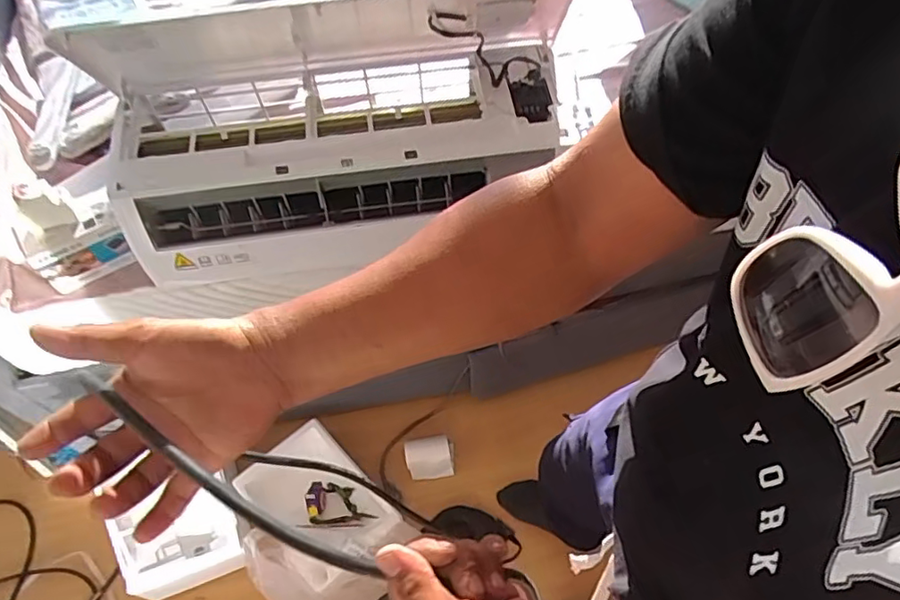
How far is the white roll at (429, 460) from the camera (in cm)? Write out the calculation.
Opposite edges: (404, 457), (453, 457)
Physical span ≈ 12.0 cm
Apparent span = 453 - 404 = 49 px
Focal length ≈ 580 px
Depth = focal length · physical span / apparent span = 580 · 12.0 / 49 = 142.0 cm
